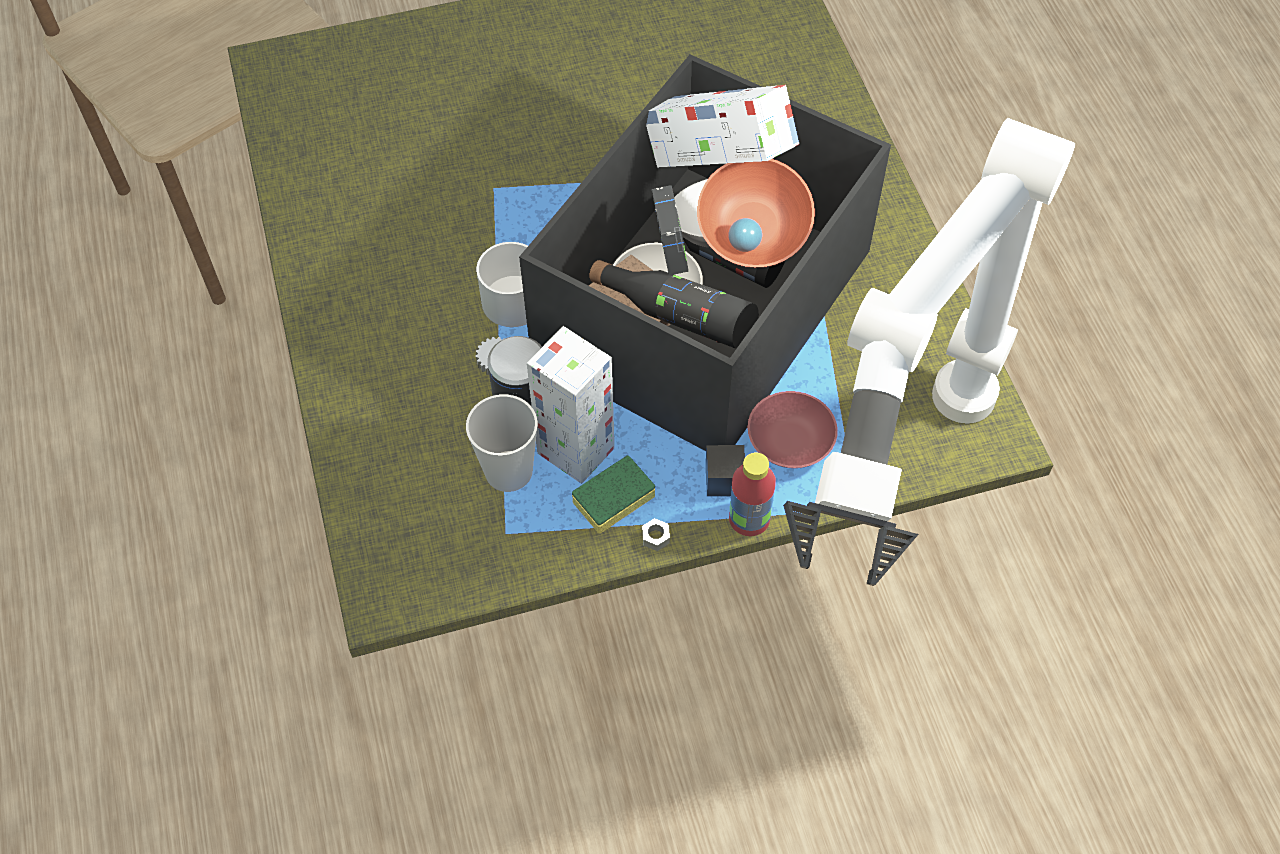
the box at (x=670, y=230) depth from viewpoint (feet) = 6.1
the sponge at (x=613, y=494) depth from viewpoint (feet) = 6.2
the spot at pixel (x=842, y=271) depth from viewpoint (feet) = 6.7
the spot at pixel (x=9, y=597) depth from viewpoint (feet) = 9.1
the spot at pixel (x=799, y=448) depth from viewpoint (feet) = 6.4
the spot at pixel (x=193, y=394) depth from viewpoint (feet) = 9.8
